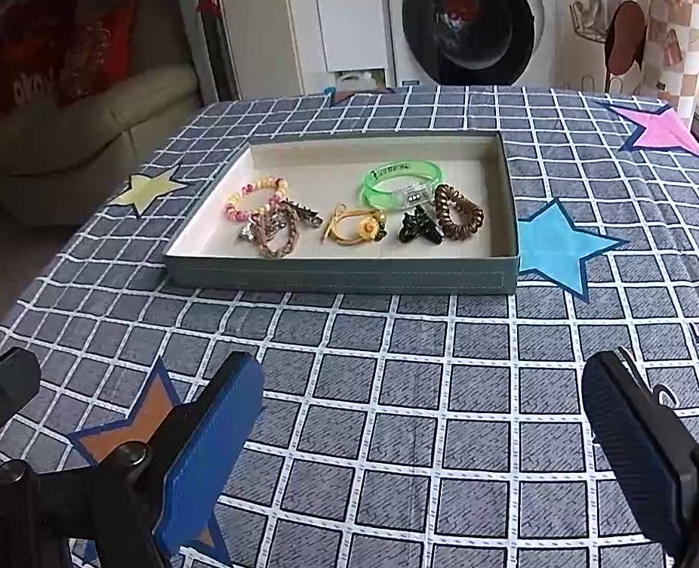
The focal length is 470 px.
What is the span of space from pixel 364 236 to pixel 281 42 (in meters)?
1.146

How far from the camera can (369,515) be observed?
0.757 feet

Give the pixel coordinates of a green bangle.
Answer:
[399,182]

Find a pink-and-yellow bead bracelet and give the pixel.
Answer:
(254, 196)

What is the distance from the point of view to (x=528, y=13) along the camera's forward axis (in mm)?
1130

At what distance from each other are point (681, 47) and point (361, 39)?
1103mm

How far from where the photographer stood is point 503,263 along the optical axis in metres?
0.309

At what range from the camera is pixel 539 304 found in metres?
0.317

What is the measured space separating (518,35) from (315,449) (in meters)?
1.369

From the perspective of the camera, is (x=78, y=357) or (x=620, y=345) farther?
(x=78, y=357)

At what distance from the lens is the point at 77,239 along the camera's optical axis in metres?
0.492

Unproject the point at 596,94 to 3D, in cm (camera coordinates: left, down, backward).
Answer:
(-36.0, -27.6, -57.3)

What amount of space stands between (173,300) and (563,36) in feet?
5.015

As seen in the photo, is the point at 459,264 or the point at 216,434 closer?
the point at 216,434

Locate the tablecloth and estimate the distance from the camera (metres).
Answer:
[432, 399], 0.278 metres

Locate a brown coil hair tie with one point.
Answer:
[459,211]

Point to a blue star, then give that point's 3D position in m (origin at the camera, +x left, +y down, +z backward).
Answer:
[557, 243], at (-0.173, -0.032, -0.361)

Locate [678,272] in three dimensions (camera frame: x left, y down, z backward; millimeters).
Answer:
(-261, -3, -305)

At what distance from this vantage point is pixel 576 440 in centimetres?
23.6

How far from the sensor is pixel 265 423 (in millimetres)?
285

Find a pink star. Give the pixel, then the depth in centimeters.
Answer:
(659, 127), 48.9 centimeters

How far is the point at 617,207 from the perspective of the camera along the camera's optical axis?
0.380 meters

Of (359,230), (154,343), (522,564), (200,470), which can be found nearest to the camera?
(200,470)
